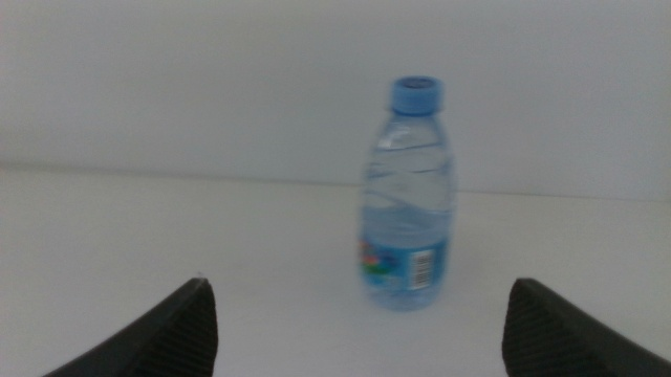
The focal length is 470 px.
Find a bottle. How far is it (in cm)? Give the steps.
Position in the image: (399, 265)
Edge pixels: (400, 310), (417, 76)
Apparent span = sqrt((417 - 400)^2 + (310 - 76)^2) = 235 px
Actual span: about 17.0 cm
Distance from the camera = focal length * actual span / apparent span = 470 * 17.0 / 235 = 34.0 cm
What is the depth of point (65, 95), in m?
0.518
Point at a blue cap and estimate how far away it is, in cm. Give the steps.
Position in the image: (417, 89)
Edge pixels: (392, 96), (440, 96)
Apparent span = 440 - 392 = 48 px
Actual span: about 3.0 cm
Distance from the camera = focal length * actual span / apparent span = 470 * 3.0 / 48 = 29.4 cm
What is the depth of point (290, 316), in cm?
36.0
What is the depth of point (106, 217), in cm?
49.5
